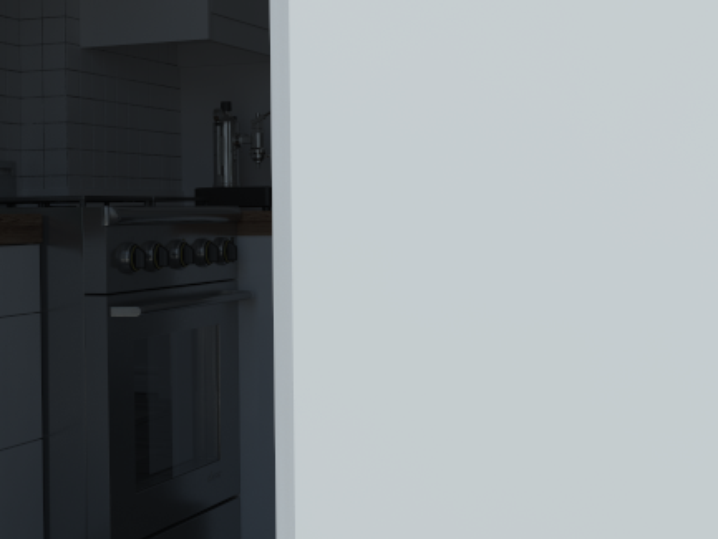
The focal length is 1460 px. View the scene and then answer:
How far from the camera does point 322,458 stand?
45cm

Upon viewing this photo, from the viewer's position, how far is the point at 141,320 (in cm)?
313

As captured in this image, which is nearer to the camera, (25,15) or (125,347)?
(125,347)

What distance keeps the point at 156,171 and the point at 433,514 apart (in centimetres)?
399

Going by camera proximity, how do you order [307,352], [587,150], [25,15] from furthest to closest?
[25,15], [307,352], [587,150]

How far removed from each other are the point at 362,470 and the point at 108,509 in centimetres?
264

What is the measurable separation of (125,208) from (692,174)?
2.68m

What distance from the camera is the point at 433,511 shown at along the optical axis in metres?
0.44

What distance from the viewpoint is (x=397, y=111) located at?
44 cm

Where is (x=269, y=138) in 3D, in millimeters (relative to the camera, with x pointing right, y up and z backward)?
(-274, 400, -4443)

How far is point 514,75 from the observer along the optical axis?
1.40ft

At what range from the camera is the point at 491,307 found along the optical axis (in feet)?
1.41

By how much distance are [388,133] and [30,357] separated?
263 cm

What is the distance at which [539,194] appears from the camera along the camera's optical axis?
426mm

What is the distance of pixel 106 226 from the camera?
9.76 feet

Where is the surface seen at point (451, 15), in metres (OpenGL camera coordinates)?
(0.03, 0.07, -0.43)

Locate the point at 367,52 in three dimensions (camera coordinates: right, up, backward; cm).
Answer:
(0, 7, -44)

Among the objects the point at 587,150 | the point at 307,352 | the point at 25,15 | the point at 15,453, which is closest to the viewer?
the point at 587,150

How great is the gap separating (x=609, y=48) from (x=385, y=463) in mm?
137

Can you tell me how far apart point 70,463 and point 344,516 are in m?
2.66

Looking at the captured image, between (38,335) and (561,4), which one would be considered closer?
(561,4)

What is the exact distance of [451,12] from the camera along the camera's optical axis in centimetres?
43

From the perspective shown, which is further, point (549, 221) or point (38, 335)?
point (38, 335)
